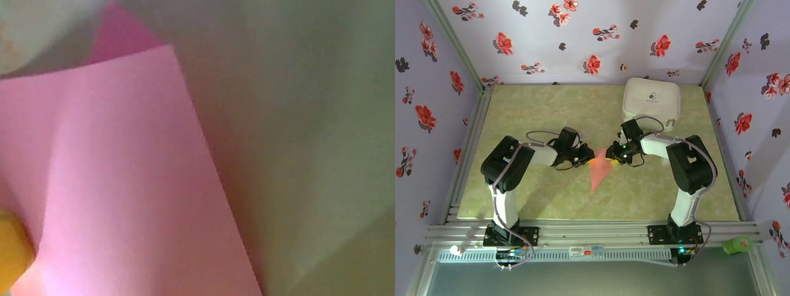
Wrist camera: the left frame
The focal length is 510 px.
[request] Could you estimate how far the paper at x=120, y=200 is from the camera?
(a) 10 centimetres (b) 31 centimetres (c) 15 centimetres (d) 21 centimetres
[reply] a
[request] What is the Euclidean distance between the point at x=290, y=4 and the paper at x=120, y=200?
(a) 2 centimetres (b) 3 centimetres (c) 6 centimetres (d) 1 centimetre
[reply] c
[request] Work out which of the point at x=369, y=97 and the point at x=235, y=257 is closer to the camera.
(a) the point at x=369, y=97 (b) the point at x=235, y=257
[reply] a
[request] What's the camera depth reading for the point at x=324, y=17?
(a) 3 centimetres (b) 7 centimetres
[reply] b
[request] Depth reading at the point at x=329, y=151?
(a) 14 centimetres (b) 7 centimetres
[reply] b
